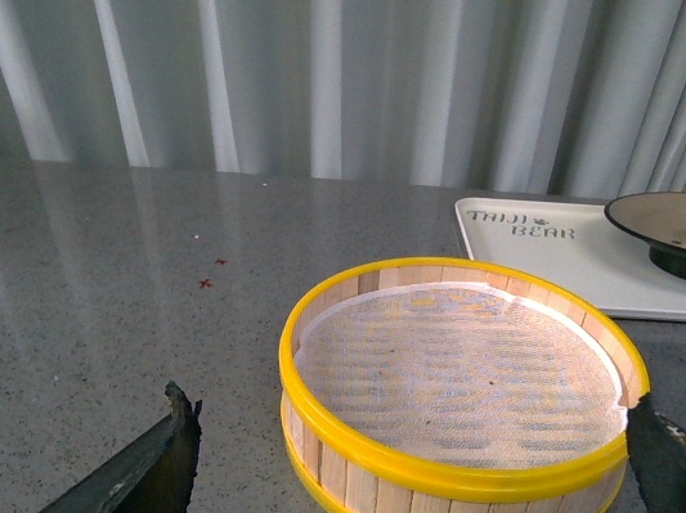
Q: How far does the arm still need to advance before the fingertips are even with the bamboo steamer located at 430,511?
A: Still 3.2 inches.
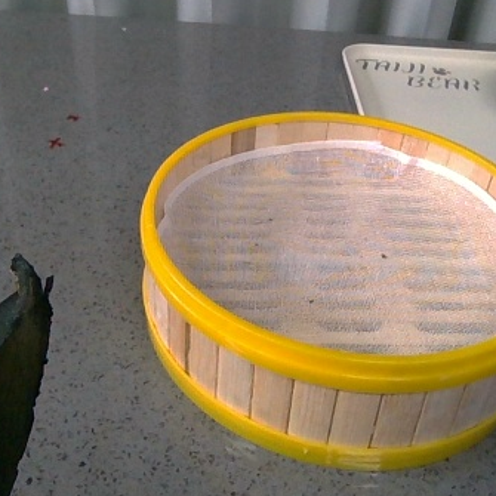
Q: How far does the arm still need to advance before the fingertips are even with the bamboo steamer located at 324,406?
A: Still 3.2 inches.
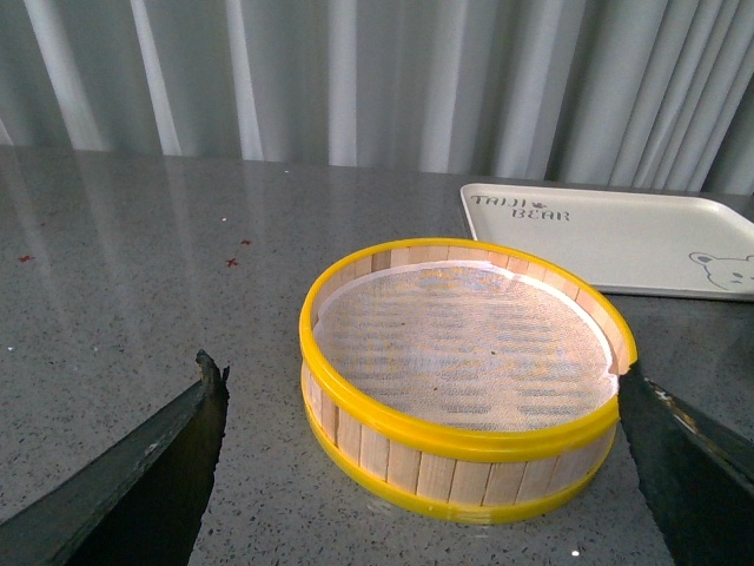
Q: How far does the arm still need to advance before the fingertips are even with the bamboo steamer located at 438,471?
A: Still 3.2 inches.
